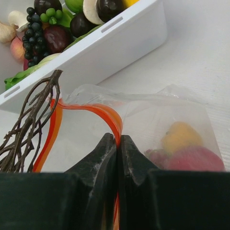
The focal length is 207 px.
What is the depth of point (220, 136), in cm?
33.9
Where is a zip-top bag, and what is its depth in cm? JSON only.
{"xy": [187, 112], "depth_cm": 36.8}
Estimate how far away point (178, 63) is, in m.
0.41
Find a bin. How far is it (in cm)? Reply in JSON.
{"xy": [120, 39], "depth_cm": 35.2}
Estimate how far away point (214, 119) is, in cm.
35.1
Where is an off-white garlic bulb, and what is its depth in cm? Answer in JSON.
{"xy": [5, 32], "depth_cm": 52.6}
